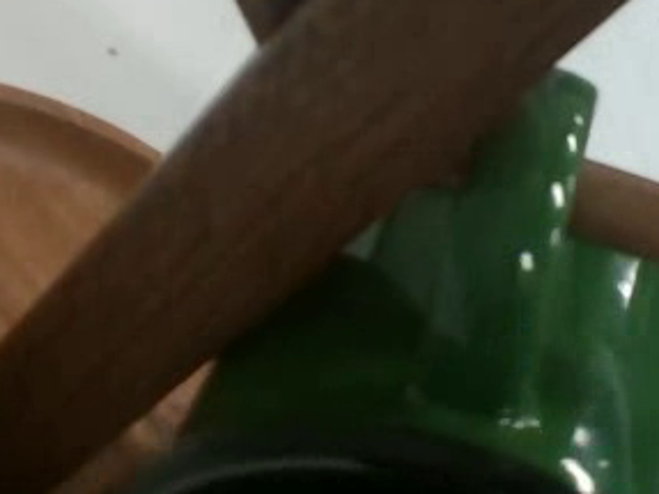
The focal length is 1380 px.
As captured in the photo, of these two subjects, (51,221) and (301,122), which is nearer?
(301,122)

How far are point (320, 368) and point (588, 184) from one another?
40 millimetres

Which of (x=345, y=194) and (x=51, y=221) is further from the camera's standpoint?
(x=51, y=221)

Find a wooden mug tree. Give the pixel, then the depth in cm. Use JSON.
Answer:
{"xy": [400, 102], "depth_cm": 15.7}

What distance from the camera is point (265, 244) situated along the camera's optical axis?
18.1 centimetres

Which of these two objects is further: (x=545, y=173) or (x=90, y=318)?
(x=90, y=318)

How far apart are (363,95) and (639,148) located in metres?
0.30

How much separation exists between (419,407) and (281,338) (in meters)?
0.03

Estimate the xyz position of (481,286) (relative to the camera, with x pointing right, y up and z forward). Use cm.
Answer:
(1.7, -0.4, 15.3)

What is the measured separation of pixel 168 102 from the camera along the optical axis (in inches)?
13.62

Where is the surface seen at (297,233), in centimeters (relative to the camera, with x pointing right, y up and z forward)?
(-0.4, 0.2, 17.8)

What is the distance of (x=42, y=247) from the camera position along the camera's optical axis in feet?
0.98

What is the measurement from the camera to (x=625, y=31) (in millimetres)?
470

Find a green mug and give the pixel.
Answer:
(616,377)

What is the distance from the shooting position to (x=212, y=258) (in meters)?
0.19

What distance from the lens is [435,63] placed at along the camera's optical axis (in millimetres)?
152

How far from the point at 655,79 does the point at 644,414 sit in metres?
0.32

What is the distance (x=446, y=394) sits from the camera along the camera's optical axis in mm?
154

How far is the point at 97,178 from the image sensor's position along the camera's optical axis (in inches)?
12.31
